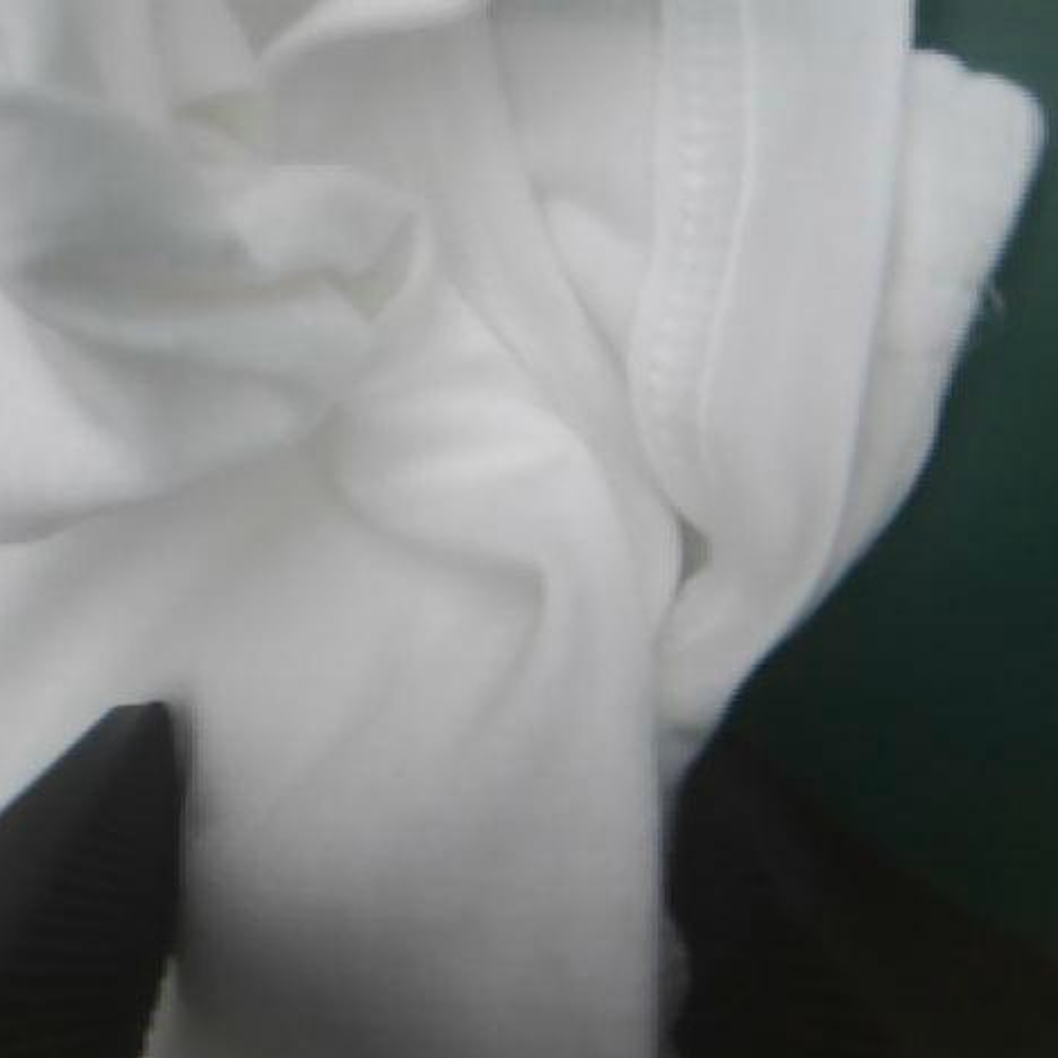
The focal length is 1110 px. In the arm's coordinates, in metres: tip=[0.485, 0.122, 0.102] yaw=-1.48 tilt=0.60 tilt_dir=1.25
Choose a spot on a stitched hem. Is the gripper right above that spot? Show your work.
Stitched hem: at (695, 295)
Spot straight below the gripper: (399, 783)
Error right in the image ~ 0.026 m
Error up in the image ~ 0.054 m
Image right, in the arm's axes = (cos(yaw), sin(yaw)) = (cos(-1.48), sin(-1.48)) = (0.091, -0.996)
Image up, in the arm's axes = (-sin(yaw), cos(yaw)) = (0.996, 0.091)
Move = error right * image right + error up * image up = 0.026 * (0.091, -0.996) + 0.054 * (0.996, 0.091) = (0.056, -0.021) m
Target = tip + move = (0.485, 0.122) + (0.056, -0.021) = (0.541, 0.101) m
Distance to move = sqrt(0.056**2 + (-0.021)**2) = 0.060 m
Lined up (within 0.02 m)? 0.060 >= 0.02, so no
